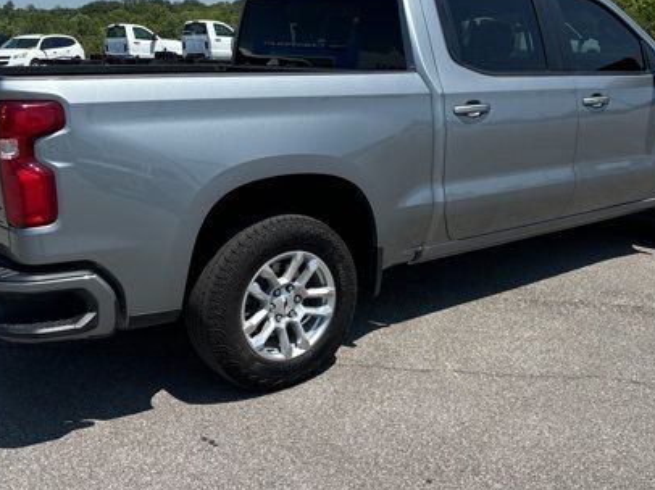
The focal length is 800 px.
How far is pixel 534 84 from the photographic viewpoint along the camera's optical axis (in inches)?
170

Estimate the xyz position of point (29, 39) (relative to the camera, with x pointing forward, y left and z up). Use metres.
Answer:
(28.04, 10.34, 7.17)

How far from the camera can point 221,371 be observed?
138 inches

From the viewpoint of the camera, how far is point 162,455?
10.4ft

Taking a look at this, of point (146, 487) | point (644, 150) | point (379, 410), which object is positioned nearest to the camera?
point (146, 487)

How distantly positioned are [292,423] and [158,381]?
793 mm

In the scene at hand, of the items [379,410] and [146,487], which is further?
[379,410]

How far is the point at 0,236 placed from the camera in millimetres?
3071

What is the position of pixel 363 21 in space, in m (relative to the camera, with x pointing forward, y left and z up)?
(4.16, -0.19, 1.18)

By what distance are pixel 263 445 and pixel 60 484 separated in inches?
29.9

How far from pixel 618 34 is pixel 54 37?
26.9 meters

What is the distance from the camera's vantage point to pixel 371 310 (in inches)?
187

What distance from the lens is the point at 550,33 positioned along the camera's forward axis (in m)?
4.53

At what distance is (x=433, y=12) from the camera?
157 inches

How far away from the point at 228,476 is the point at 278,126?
140 centimetres

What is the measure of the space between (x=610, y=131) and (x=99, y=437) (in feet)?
11.1

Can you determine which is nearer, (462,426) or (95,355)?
(462,426)

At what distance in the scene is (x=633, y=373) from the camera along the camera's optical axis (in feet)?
12.4

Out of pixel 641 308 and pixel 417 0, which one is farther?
pixel 641 308

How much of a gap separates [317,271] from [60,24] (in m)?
58.5

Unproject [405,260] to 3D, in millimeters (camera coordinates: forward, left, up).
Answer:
(4085, -404, -78)

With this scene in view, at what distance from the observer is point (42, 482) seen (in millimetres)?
3007

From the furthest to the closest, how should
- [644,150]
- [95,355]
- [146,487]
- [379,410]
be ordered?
[644,150] → [95,355] → [379,410] → [146,487]
